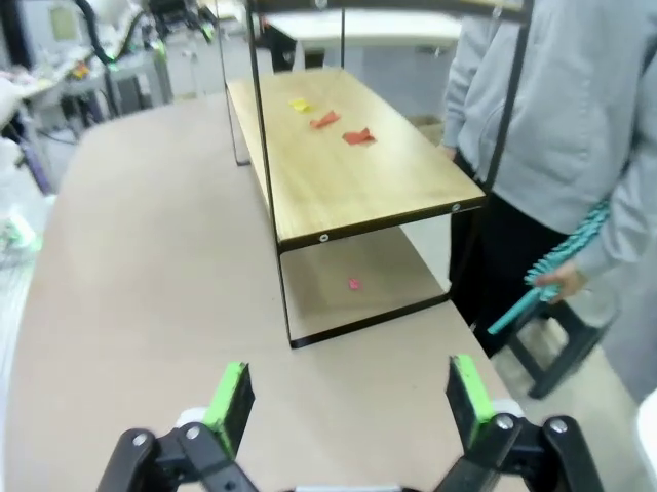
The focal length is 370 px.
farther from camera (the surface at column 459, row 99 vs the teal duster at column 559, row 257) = surface at column 459, row 99
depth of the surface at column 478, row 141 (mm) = 597
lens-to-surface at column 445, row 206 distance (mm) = 323
